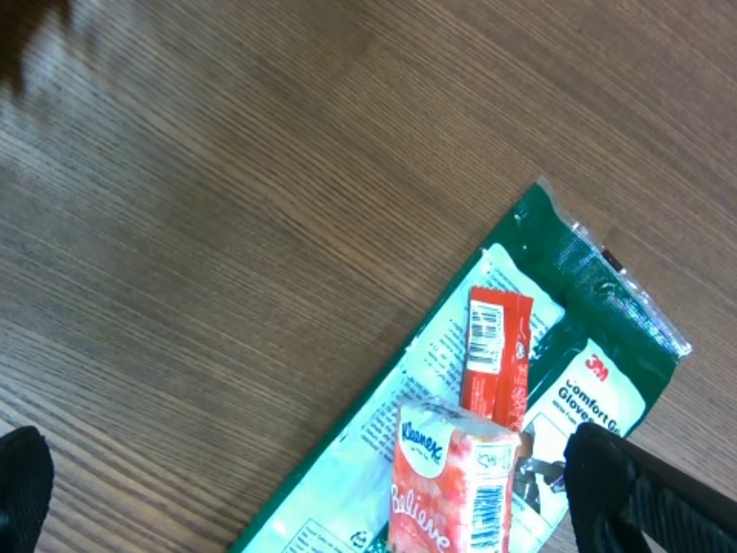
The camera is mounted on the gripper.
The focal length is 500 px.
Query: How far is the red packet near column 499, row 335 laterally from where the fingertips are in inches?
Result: 3 inches to the right
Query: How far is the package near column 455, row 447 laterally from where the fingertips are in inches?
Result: 2 inches to the right
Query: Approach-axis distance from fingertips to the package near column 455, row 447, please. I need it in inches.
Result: 3 inches
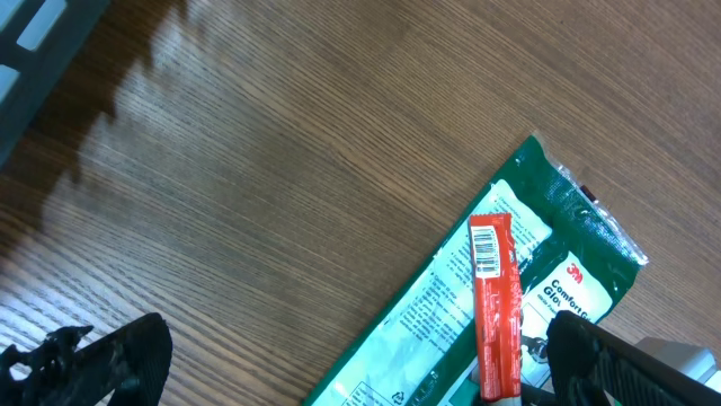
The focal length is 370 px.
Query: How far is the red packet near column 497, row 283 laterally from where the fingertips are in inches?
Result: 3 inches to the right
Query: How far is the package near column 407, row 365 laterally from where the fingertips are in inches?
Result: 1 inch to the right
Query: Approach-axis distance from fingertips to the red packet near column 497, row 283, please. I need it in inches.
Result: 4 inches
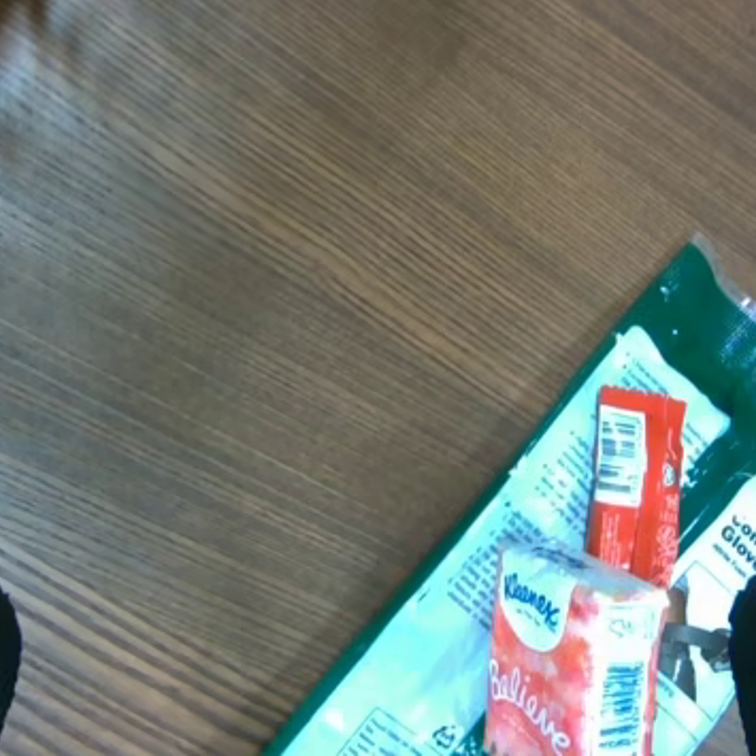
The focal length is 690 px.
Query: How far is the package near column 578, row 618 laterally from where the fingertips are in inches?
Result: 2 inches to the right
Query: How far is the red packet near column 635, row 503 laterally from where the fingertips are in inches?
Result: 3 inches to the right
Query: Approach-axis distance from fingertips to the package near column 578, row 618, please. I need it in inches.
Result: 3 inches
